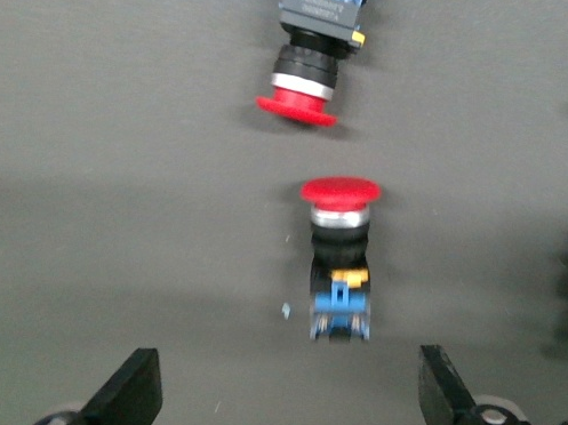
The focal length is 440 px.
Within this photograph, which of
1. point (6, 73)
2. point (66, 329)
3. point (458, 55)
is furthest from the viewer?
point (66, 329)

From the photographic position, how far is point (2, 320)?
0.908 ft

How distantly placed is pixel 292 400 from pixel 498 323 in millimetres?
131

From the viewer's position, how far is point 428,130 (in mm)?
219

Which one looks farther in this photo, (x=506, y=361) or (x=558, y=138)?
(x=506, y=361)

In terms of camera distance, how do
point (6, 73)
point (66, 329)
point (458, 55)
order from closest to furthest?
1. point (458, 55)
2. point (6, 73)
3. point (66, 329)

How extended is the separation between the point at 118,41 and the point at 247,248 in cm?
12.4

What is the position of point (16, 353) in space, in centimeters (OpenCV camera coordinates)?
(-16.2, 8.6, 28.2)

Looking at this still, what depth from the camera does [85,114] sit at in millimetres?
237

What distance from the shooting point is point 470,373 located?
0.253 metres

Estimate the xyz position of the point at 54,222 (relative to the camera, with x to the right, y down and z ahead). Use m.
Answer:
(-0.127, 0.005, 0.255)

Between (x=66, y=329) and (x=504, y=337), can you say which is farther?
(x=66, y=329)

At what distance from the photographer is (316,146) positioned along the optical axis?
228mm

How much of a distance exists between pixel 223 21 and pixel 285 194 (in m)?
0.091

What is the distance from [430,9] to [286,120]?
0.285ft

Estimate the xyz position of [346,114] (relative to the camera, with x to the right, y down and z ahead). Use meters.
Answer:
(0.032, -0.049, 0.222)

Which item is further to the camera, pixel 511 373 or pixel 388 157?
pixel 511 373

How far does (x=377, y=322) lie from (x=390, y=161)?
9.3 cm

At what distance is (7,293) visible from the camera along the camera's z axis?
0.271 metres

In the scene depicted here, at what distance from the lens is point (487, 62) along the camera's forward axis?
0.207m

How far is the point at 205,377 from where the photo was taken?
27.3cm

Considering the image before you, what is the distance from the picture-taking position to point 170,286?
25.9 centimetres

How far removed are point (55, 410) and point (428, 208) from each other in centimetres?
26.2
